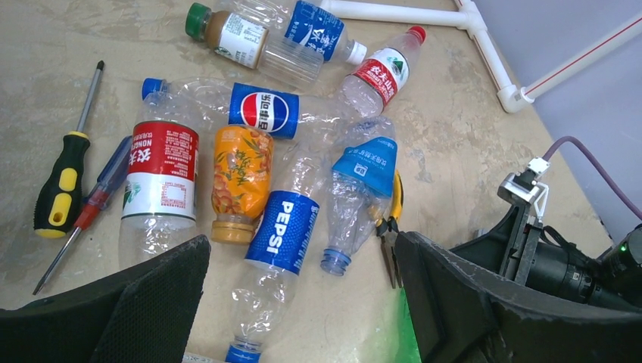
Cutting away the image from the bottom up, is the blue-capped bottle @ (x=263, y=291) gone before the Pocari Sweat bottle @ (x=297, y=19)? yes
Cropping away the upper part of the picture bit by bit, which of the Pocari Sweat bottle @ (x=297, y=19) or the blue-capped bottle @ (x=263, y=291) is the last to remain? the blue-capped bottle
